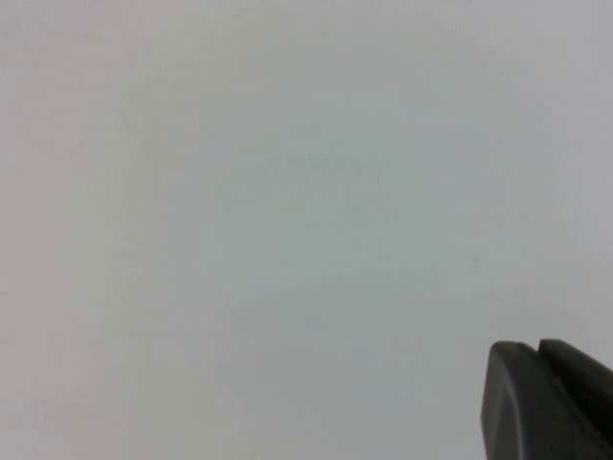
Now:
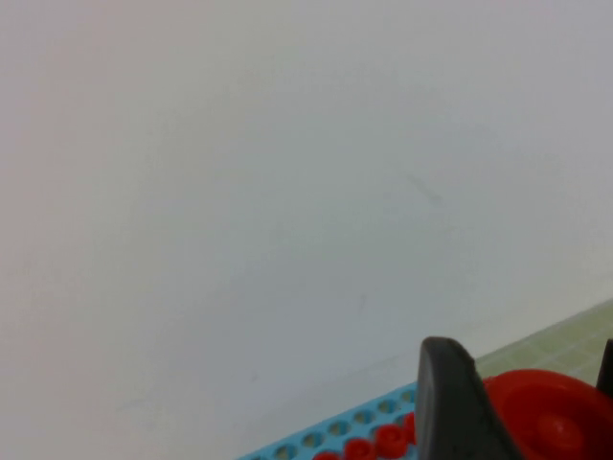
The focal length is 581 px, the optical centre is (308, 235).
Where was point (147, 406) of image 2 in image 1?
out of view
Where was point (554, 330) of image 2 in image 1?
out of view
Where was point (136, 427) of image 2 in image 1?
out of view
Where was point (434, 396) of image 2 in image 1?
on the gripper
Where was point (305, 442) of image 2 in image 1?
out of view
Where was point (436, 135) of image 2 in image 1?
out of view
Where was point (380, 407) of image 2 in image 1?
out of view
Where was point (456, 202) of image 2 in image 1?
out of view
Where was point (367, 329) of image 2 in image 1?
out of view
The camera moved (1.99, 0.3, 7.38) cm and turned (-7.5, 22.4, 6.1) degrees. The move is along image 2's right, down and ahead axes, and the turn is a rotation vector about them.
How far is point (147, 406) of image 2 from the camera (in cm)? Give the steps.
In image 1: out of view, so can't triangulate
Estimated depth ≈ 58.8 cm
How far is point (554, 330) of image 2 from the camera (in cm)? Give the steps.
In image 1: out of view, so can't triangulate
Estimated depth ≈ 88.5 cm
